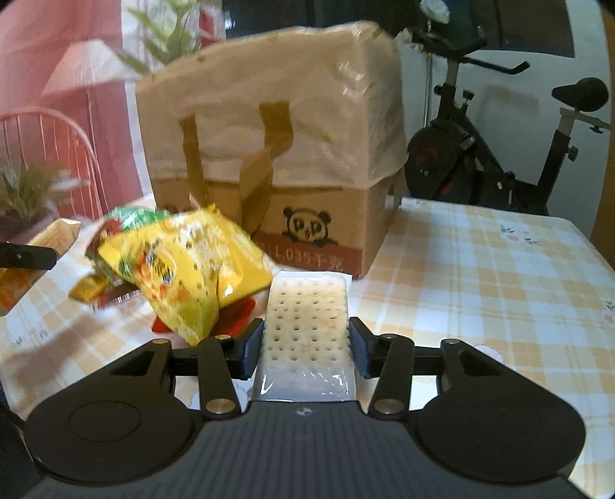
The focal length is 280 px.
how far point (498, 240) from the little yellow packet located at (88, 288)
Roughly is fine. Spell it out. twenty inches
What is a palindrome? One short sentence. A palindrome is a word or phrase that reads the same forwards and backwards.
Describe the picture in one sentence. A black gripper is at a pale checked tabletop with a clear-wrapped pack between its fingers, colourful packets and a large taped box behind it, and an exercise bike in the background.
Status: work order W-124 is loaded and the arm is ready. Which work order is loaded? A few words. Work order W-124
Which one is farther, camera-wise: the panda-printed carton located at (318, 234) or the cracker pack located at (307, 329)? the panda-printed carton
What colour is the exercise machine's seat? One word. Black
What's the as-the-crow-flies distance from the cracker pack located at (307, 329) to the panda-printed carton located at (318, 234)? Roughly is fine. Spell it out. five inches
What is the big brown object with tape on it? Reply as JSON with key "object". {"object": "cardboard box"}
